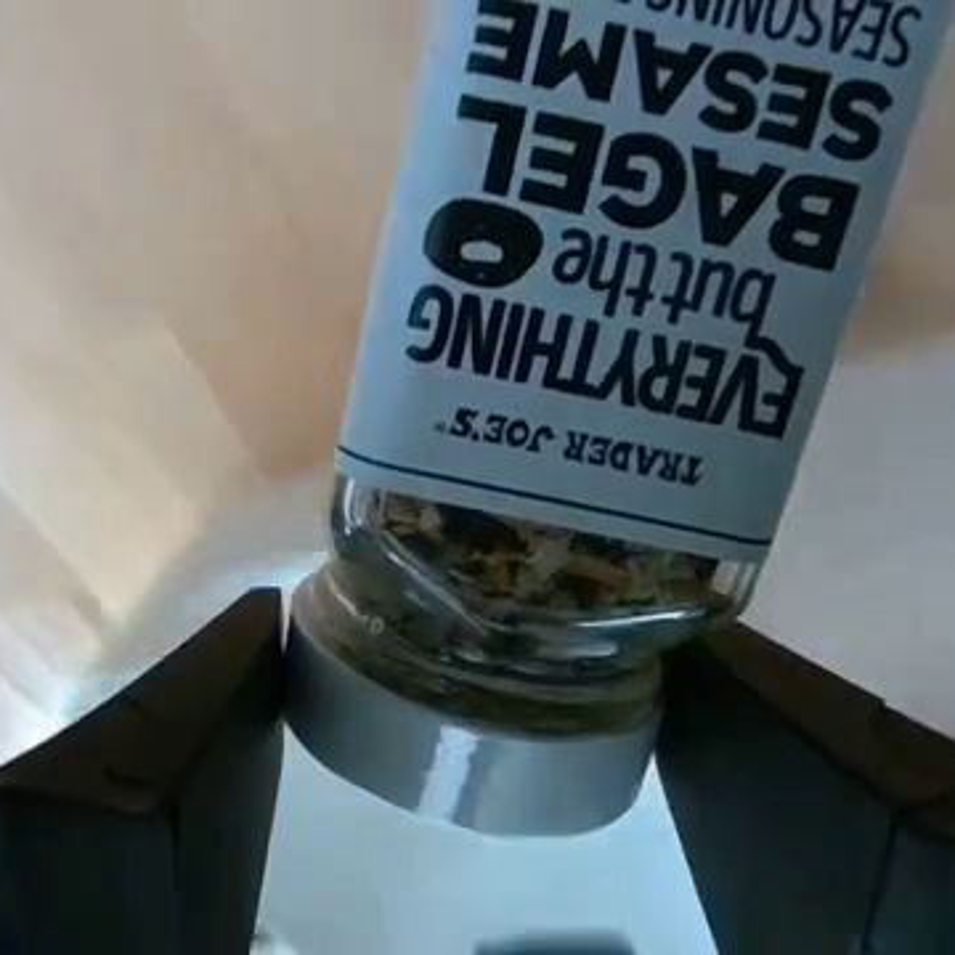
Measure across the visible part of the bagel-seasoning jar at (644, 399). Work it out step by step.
Real span ≈ 4.3 cm
Edges: (363, 333), (802, 437)
Span in pixels = √((802 - 363)² + (437 - 333)²) = 451 px
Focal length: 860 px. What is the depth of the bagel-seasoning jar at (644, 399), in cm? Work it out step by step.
Distance = focal length × real span / span in pixels = 860 × 4.3 / 451 = 8.2 cm
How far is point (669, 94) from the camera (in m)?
0.07
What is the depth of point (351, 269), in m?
0.21
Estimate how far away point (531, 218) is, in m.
0.08
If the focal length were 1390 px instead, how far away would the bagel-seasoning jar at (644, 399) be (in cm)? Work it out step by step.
Distance = focal length × real span / span in pixels = 1390 × 4.3 / 451 = 13.3 cm
